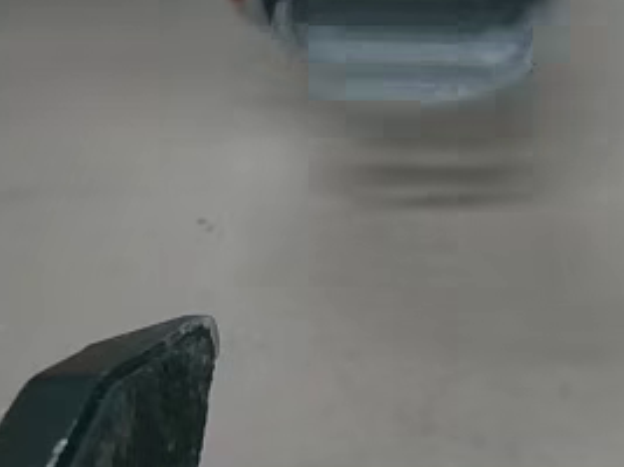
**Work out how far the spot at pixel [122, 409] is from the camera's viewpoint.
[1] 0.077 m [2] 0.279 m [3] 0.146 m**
1

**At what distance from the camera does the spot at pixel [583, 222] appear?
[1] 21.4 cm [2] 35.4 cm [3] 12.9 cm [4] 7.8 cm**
1

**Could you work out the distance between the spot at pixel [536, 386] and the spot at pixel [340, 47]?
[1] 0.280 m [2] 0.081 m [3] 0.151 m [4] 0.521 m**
2

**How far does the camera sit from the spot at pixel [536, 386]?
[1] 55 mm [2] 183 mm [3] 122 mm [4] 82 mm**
2

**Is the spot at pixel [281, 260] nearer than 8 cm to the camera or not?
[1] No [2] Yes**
1

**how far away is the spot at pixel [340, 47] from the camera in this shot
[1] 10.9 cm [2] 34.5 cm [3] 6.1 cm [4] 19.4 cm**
4

